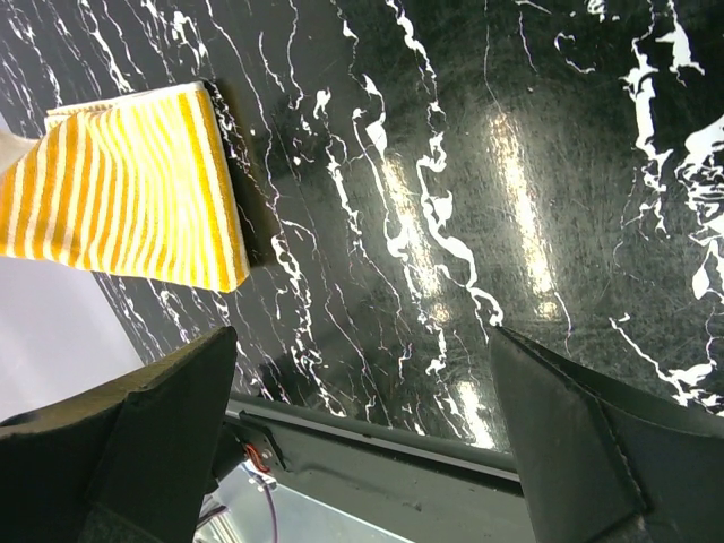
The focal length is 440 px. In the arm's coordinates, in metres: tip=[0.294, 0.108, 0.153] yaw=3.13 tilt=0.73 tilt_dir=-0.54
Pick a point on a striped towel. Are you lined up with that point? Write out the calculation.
Striped towel: at (121, 192)
Where the gripper would land, going straight down: (518, 208)
Gap right in the picture ≈ -0.382 m
Gap up in the picture ≈ -0.055 m, after correcting for the viewing angle (in raw pixels, the point is above the landing spot)
Picture right, in the arm's axes = (cos(yaw), sin(yaw)) = (cos(3.13), sin(3.13)) = (-1.000, 0.012)
Picture up, in the arm's axes = (-sin(yaw), cos(yaw)) = (-0.012, -1.000)
Move = gap right × picture right + gap up × picture up = -0.382 × (-1.000, 0.012) + (-0.055) × (-0.012, -1.000) = (0.383, 0.050) m
Target = tip + move = (0.294, 0.108) + (0.383, 0.050) = (0.677, 0.158) m
Length of the move = √(0.383² + 0.050²) = 0.386 m
Lined up (within 0.02 m)? 0.386 ≥ 0.02, so no
